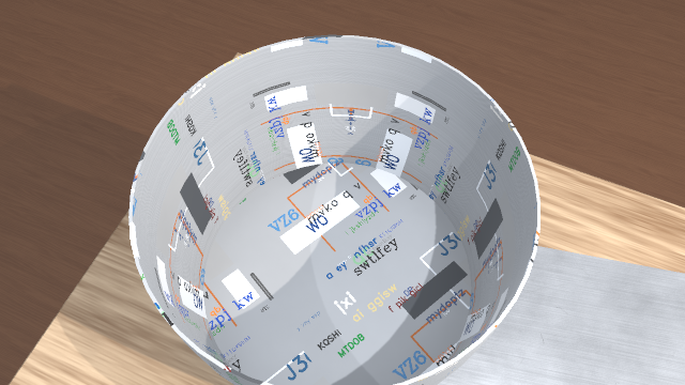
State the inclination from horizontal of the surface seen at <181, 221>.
84°
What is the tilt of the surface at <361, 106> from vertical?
5°
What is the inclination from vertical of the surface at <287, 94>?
4°
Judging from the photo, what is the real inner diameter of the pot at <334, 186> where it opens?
0.254 m
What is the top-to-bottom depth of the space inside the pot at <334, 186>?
0.151 m
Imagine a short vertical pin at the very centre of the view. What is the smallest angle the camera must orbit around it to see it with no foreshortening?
61°
